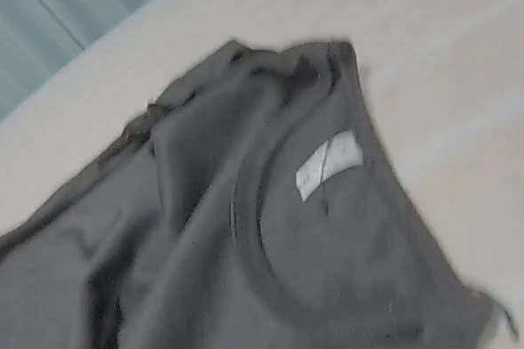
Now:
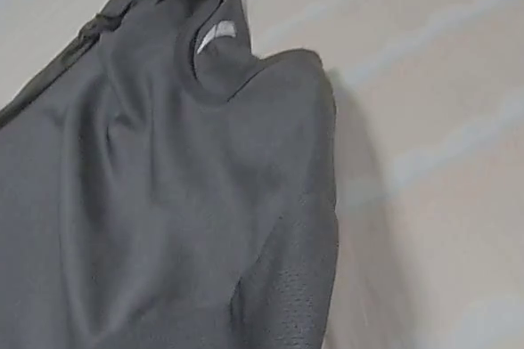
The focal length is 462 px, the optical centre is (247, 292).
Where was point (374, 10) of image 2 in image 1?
out of view
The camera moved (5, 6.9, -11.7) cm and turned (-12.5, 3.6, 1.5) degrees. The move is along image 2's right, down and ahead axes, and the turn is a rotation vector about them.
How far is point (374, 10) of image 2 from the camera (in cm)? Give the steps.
In image 1: out of view, so can't triangulate
Estimated depth ≈ 23.6 cm
